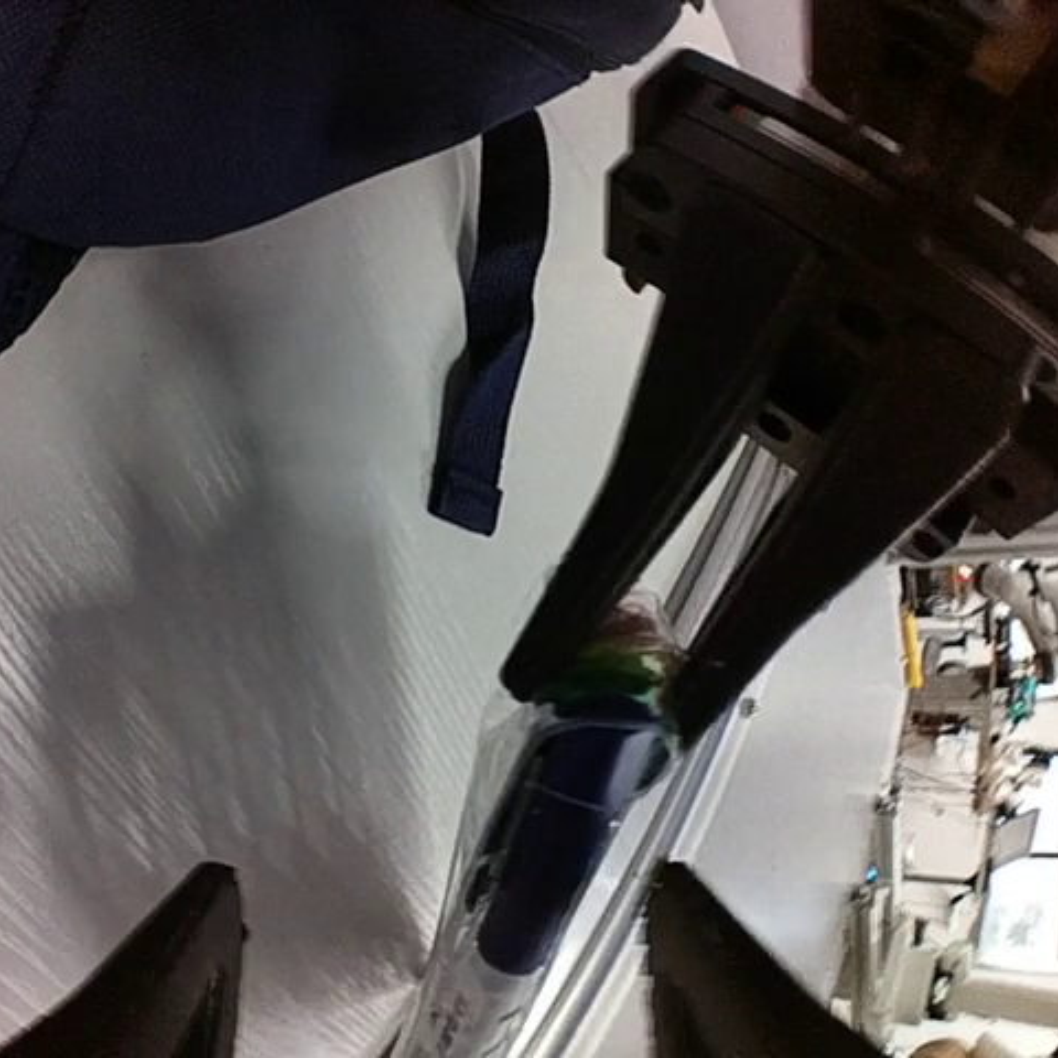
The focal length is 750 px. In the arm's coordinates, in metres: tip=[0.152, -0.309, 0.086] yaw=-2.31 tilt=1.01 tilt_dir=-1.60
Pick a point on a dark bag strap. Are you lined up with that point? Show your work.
Dark bag strap: pixel (512, 214)
Spot straight below the gripper: (158, 791)
Offset right in the image ≈ 0.104 m
Offset up in the image ≈ 0.171 m
Image right, in the arm's axes = (cos(yaw), sin(yaw)) = (cos(-2.31), sin(-2.31)) = (-0.674, -0.739)
Image up, in the arm's axes = (-sin(yaw), cos(yaw)) = (0.739, -0.674)
Move = offset right * image right + offset up * image up = 0.104 * (-0.674, -0.739) + 0.171 * (0.739, -0.674) = (0.056, -0.192) m
New position = tip + move = (0.152, -0.309) + (0.056, -0.192) = (0.208, -0.501) m
Distance to move = sqrt(0.056^2 + (-0.192)^2) = 0.200 m
Lined up (within 0.02 m)? 0.200 >= 0.02, so no
